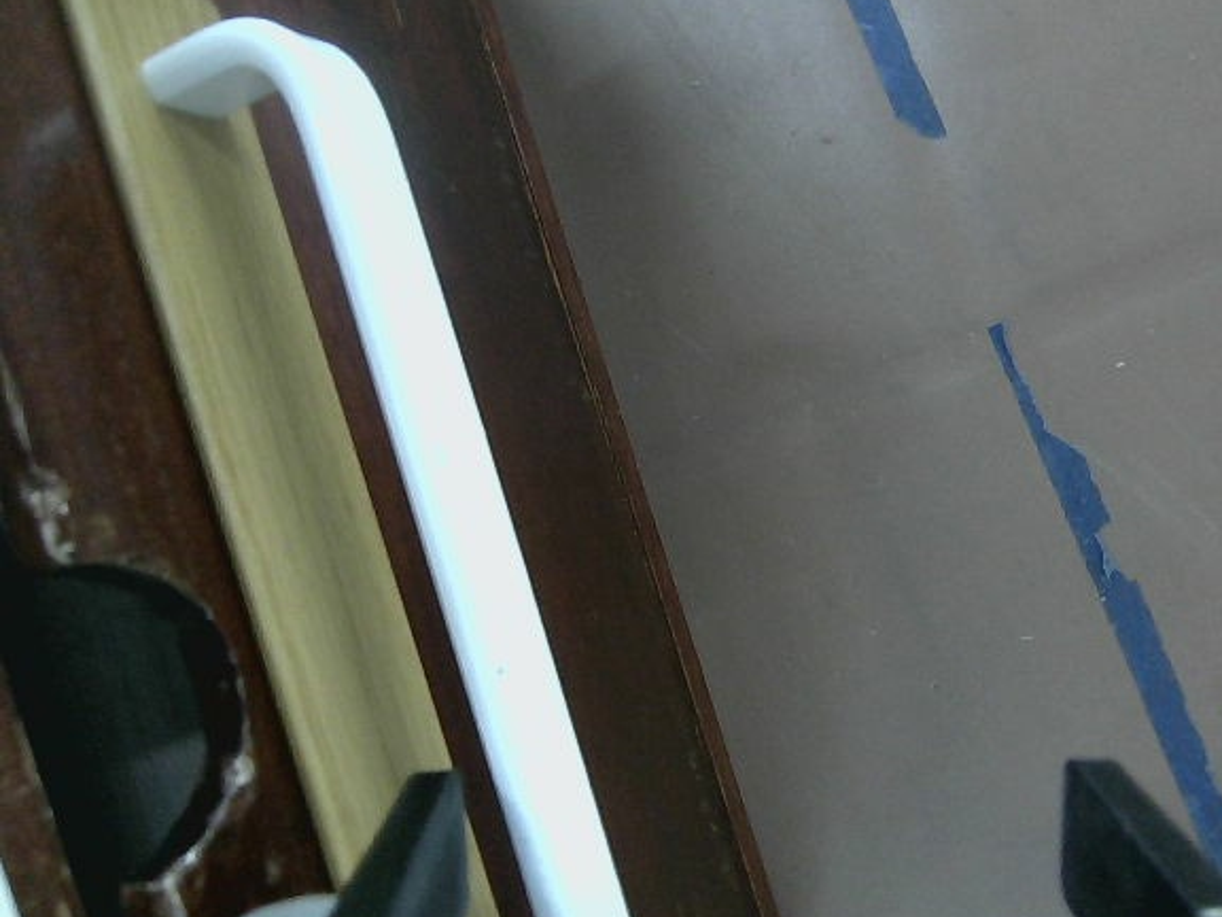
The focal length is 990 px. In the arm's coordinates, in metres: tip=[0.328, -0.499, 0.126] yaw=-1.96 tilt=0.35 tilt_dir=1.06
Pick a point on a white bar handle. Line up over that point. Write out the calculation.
White bar handle: at (402, 455)
Going straight down, the gripper lands at: (882, 603)
Offset right in the picture ≈ -0.039 m
Offset up in the picture ≈ 0.058 m
Picture right, in the arm's axes = (cos(yaw), sin(yaw)) = (cos(-1.96), sin(-1.96)) = (-0.379, -0.925)
Picture up, in the arm's axes = (-sin(yaw), cos(yaw)) = (0.925, -0.379)
Move = offset right * picture right + offset up * picture up = -0.039 * (-0.379, -0.925) + 0.058 * (0.925, -0.379) = (0.068, 0.014) m
Goal = tip + move = (0.328, -0.499) + (0.068, 0.014) = (0.396, -0.485) m
Length of the move = sqrt(0.068^2 + 0.014^2) = 0.069 m
Lined up before the move (within 0.02 m)? 0.069 >= 0.02, so no
